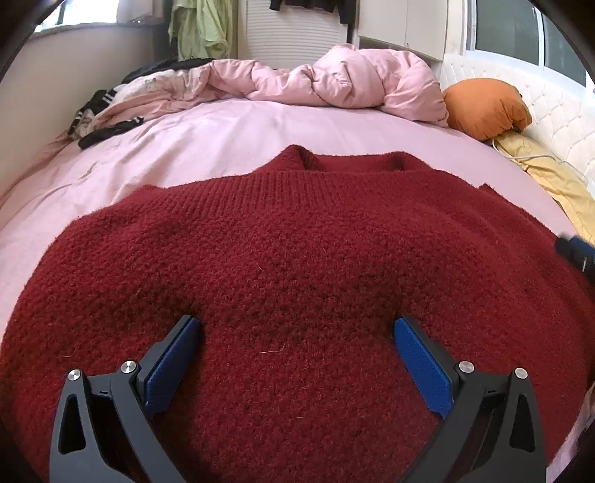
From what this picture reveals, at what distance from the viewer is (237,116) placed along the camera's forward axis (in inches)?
16.40

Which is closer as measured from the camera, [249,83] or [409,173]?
[409,173]

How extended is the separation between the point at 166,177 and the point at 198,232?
0.507 ft

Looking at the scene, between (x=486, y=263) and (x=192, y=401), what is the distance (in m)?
0.18

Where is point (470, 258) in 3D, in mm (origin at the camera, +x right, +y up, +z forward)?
(106, -3, 112)

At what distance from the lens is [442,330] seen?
0.306ft

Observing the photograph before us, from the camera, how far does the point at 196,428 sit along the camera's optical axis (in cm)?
6.5

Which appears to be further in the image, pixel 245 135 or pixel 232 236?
pixel 245 135

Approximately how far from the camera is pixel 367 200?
151 millimetres

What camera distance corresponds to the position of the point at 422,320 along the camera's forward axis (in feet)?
0.32

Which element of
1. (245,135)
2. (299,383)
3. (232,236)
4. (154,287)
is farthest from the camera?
(245,135)

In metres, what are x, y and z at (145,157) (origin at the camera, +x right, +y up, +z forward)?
(-0.229, 0.144, 0.270)

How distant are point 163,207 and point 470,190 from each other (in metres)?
0.28

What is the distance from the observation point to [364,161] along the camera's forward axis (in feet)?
0.84

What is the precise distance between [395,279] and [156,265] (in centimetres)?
12.6

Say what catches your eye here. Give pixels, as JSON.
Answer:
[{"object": "white padded headboard", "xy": [558, 111]}]

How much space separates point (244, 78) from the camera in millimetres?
572

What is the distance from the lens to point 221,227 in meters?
0.13
